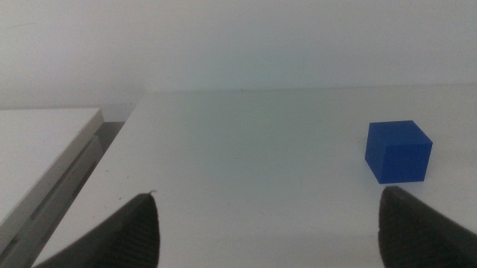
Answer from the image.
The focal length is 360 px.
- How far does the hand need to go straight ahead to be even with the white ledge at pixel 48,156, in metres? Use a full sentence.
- The gripper's remaining advance to be level with the white ledge at pixel 48,156 is 0.322 metres.
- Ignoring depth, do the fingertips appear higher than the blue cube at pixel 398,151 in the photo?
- No.
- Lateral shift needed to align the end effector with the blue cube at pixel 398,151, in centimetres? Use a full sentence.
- Measured left/right from the fingertips, the blue cube at pixel 398,151 sits 14.5 centimetres to the right.
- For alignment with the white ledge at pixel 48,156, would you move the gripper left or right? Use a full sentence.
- Horizontally, the white ledge at pixel 48,156 is offset from the gripper to the left.
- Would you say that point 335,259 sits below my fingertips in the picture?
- Yes.
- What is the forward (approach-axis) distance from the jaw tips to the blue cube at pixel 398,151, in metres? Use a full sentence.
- The remaining forward travel before the fingers are even with the blue cube at pixel 398,151 is 0.245 metres.
